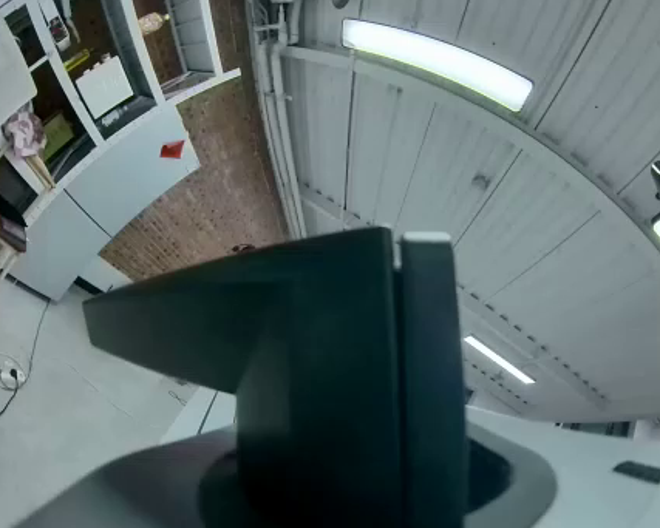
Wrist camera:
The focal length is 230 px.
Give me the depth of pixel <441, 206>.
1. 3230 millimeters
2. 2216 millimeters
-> 2.
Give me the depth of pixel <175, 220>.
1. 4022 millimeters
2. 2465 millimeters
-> 2.
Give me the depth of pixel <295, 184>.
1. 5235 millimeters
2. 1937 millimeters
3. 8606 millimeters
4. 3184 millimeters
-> 4.
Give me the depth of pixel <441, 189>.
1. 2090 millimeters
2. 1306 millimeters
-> 1.
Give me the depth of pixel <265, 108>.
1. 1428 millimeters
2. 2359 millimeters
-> 2.
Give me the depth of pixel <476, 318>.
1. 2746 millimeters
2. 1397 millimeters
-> 1.
